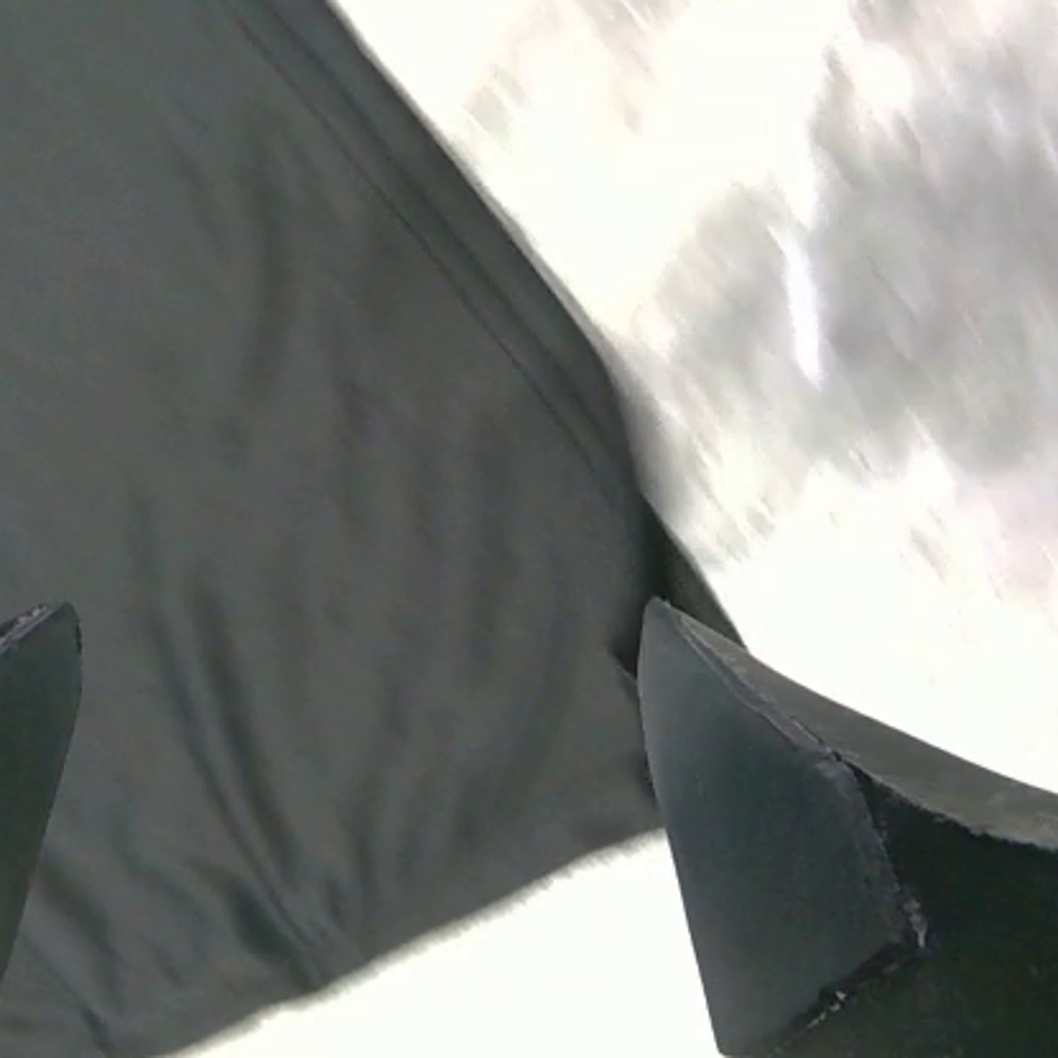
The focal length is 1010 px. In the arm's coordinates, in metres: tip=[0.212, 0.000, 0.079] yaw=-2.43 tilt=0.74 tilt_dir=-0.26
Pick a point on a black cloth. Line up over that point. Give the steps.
Black cloth: at (16, 263)
Where the gripper would land: (525, 507)
Gap right in the image ≈ -0.139 m
Gap up in the image ≈ 0.047 m
Image right, in the arm's axes = (cos(yaw), sin(yaw)) = (cos(-2.43), sin(-2.43)) = (-0.757, -0.653)
Image up, in the arm's axes = (-sin(yaw), cos(yaw)) = (0.653, -0.757)
Move = gap right × image right + gap up × image up = -0.139 × (-0.757, -0.653) + 0.047 × (0.653, -0.757) = (0.136, 0.055) m
Target = tip + move = (0.212, 0.000) + (0.136, 0.055) = (0.348, 0.055) m
Distance to move = √(0.136² + 0.055²) = 0.147 m
Already lined up (within 0.02 m)? 0.147 ≥ 0.02, so no
